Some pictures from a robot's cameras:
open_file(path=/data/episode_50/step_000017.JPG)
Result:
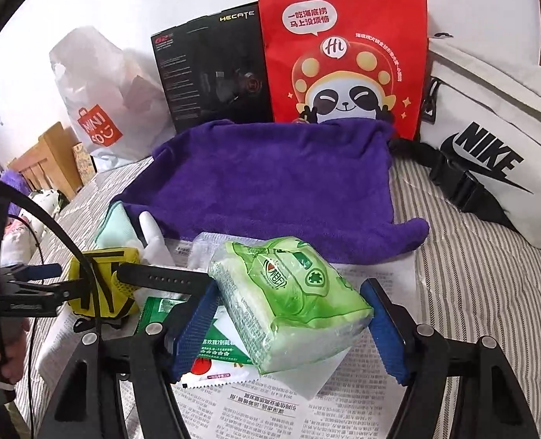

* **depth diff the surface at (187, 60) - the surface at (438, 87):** 0.096 m
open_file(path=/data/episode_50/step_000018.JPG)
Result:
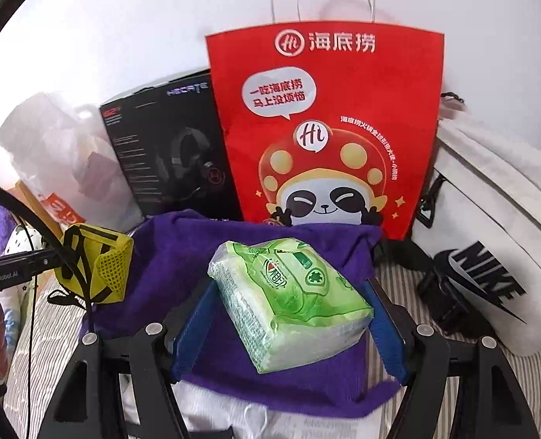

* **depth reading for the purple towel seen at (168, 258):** 0.336 m
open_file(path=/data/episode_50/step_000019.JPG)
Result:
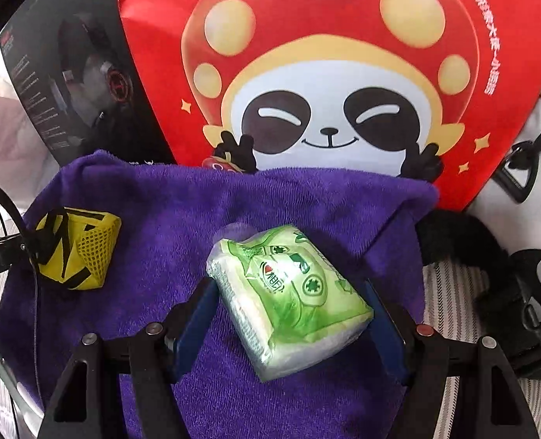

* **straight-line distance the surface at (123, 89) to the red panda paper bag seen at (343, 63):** 0.143 m
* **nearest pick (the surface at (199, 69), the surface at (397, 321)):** The surface at (397, 321)
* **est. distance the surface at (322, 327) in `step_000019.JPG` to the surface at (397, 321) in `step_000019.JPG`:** 0.029 m
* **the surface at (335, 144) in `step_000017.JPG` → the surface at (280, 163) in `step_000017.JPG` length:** 0.083 m
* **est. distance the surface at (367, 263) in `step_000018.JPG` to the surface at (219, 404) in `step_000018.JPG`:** 0.217 m
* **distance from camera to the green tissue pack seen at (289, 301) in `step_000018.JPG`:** 0.090 m
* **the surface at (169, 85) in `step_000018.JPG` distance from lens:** 0.230 m
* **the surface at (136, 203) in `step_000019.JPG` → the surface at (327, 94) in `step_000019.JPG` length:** 0.159 m
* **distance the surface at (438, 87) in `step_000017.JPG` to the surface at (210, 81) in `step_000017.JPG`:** 0.350 m
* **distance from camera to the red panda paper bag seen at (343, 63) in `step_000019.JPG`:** 0.083 m
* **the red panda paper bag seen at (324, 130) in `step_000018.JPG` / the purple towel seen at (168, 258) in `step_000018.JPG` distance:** 0.278 m
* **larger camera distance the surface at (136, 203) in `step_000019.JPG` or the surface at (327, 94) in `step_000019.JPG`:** The surface at (136, 203) in `step_000019.JPG`
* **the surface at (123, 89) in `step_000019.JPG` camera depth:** 0.125 m
